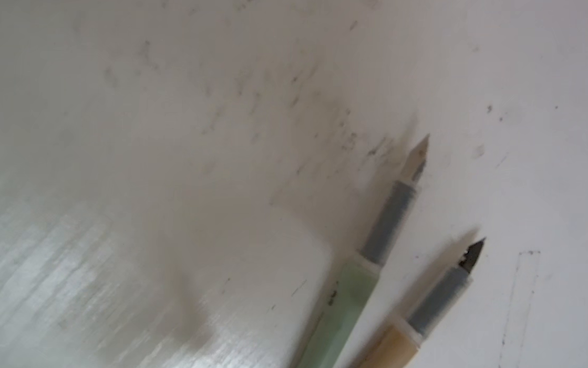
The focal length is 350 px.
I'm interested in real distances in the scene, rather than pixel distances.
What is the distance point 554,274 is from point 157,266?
6.24 inches

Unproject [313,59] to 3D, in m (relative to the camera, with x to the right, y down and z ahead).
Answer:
(0.006, -0.033, 0.106)

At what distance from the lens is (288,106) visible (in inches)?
4.16

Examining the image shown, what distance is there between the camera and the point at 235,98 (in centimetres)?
10.2

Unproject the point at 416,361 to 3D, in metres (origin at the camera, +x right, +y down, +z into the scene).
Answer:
(0.049, 0.066, 0.131)

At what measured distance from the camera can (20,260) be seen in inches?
3.68

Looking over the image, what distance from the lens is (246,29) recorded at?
100 mm

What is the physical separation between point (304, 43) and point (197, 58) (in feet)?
0.098

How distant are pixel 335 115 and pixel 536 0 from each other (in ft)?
0.267

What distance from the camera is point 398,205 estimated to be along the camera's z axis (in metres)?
0.118

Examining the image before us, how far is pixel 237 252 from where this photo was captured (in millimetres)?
108

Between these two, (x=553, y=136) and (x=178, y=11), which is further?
(x=553, y=136)

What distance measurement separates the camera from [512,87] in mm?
125

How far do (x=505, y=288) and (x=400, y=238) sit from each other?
5.7cm

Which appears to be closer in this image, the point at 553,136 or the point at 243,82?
the point at 243,82

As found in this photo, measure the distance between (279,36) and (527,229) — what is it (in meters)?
0.117

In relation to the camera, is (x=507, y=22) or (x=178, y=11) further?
(x=507, y=22)

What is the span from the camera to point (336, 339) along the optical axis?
0.114 metres

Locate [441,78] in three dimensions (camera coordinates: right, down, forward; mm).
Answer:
(49, -32, 117)

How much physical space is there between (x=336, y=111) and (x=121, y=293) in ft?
0.262

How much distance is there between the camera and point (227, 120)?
0.102 meters
